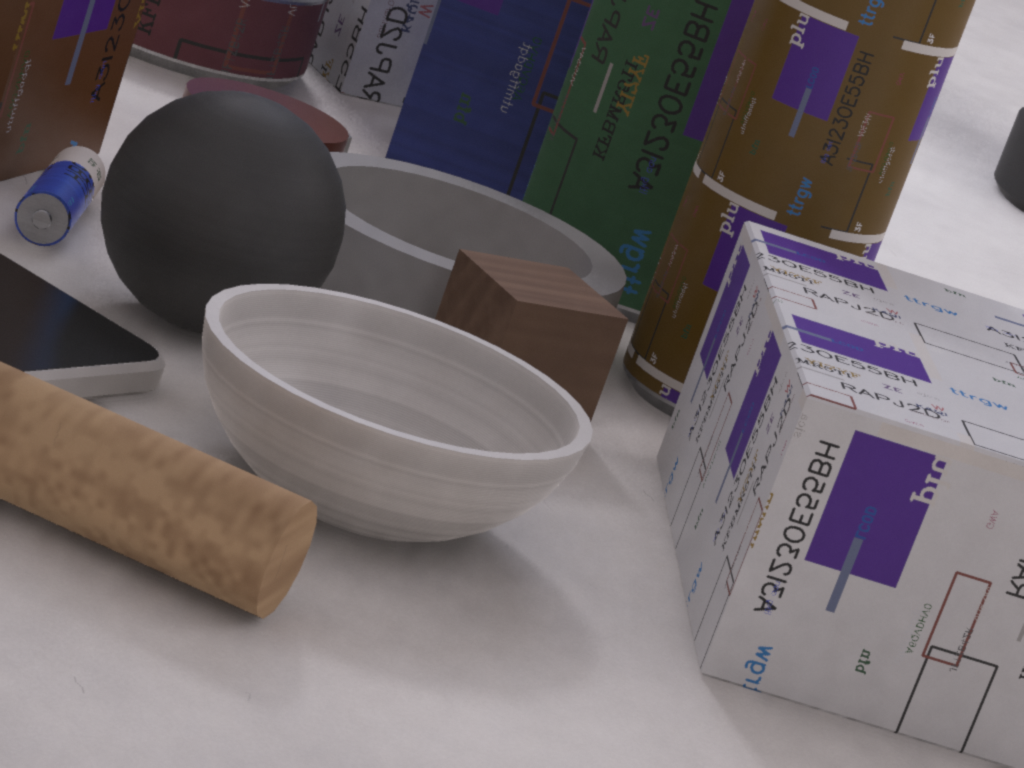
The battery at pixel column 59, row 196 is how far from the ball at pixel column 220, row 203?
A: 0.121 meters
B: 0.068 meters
B
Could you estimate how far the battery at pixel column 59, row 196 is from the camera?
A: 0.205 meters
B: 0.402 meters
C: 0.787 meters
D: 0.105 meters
C
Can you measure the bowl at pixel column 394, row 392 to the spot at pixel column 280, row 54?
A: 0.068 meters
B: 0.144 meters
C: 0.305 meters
C
